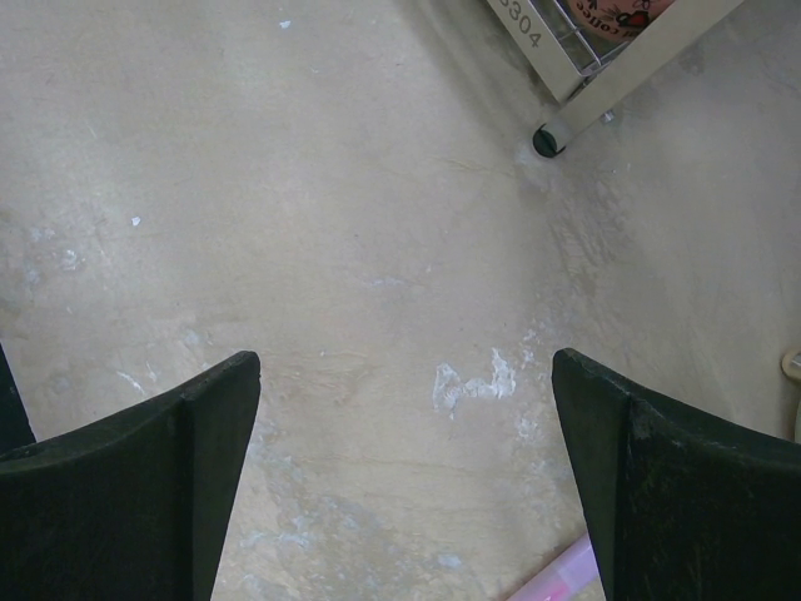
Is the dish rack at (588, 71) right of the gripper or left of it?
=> right
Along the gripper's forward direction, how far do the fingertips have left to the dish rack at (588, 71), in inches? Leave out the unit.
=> 7.8
